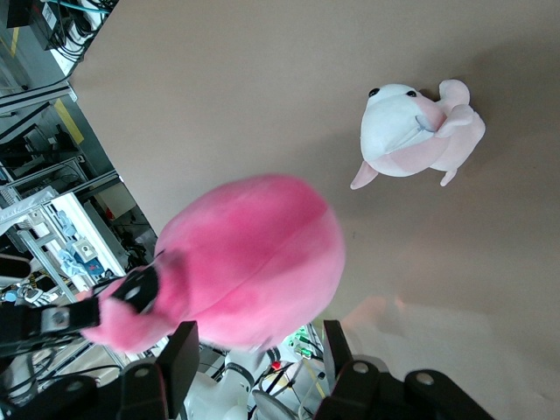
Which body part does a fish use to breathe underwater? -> Its gills
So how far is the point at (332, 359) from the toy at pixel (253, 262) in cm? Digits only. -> 21.8
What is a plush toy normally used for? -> Playing with and cuddling
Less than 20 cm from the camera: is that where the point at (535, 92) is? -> nope
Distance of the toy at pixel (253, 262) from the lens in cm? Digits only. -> 33.8
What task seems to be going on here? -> A robot seems to be handling or moving plush toys on a table.
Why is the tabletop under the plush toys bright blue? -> The tabletop isn't bright blue; it is a plain beige or greyish-brown colour.
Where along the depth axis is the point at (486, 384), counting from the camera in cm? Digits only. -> 70.5
